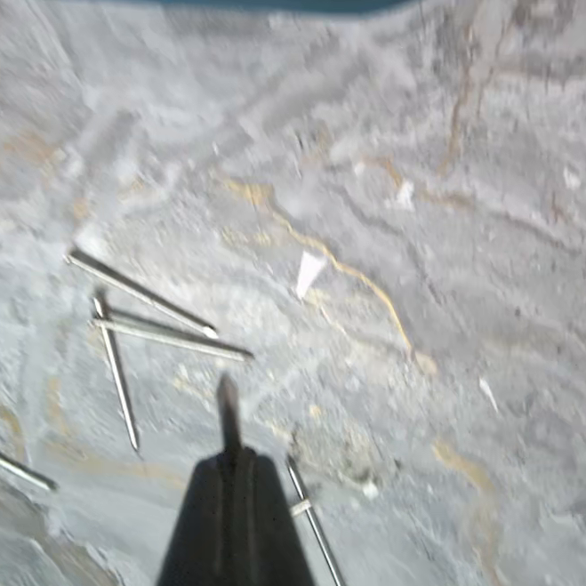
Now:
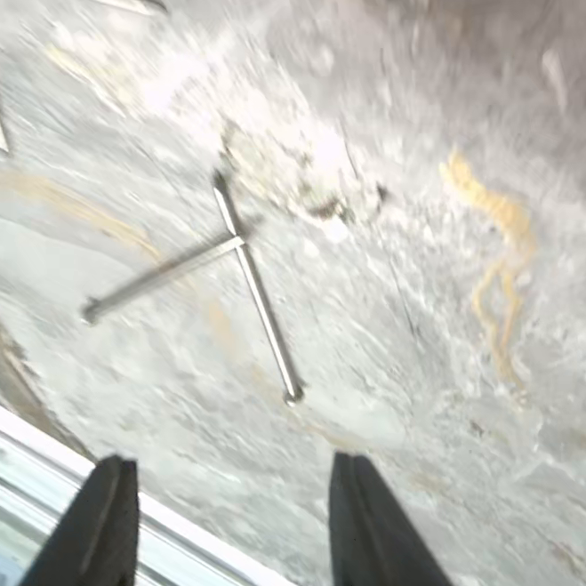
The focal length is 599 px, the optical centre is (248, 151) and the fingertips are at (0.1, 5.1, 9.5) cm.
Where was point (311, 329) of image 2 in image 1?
[359, 563]
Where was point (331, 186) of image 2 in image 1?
[365, 461]
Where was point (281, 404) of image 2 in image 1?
out of view
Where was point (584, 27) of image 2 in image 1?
[498, 365]
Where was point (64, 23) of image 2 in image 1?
[184, 364]
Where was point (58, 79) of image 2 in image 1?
[177, 398]
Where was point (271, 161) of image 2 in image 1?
[325, 447]
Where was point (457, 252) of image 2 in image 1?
[450, 500]
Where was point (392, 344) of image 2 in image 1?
[417, 569]
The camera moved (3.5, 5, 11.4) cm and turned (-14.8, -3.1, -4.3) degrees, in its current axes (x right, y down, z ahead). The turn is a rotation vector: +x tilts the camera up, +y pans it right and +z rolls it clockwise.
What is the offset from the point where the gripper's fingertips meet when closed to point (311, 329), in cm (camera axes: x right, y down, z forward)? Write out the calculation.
Match in image 1: (359, 563)
Lens distortion: small, but non-square pixels can throw off triangulation
Depth by eye ≈ 18.6 cm
Right of the camera ≈ 2.0 cm
Down from the camera ≈ 5.2 cm
From the fingertips = (right, down, depth) − fingertips = (2.0, 5.2, 18.6) − (0.1, 5.1, 9.5) = (1.9, 0.1, 9.1) cm
Is that point where the fingertips would close? no
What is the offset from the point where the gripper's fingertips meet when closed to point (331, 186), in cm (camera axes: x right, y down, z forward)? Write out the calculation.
Match in image 1: (365, 461)
Lens distortion: small, but non-square pixels can throw off triangulation
Depth by eye ≈ 16.6 cm
Right of the camera = (x − centre x) × depth ÷ focal length = (331 − 248) × 16.6 ÷ 599 = 2.3 cm
Down from the camera = (y − centre y) × depth ÷ focal length = (186 − 151) × 16.6 ÷ 599 = 1.0 cm
From the fingertips = (right, down, depth) − fingertips = (2.3, 1.0, 16.6) − (0.1, 5.1, 9.5) = (2.2, -4.1, 7.1) cm
Is that point where the fingertips would close? no
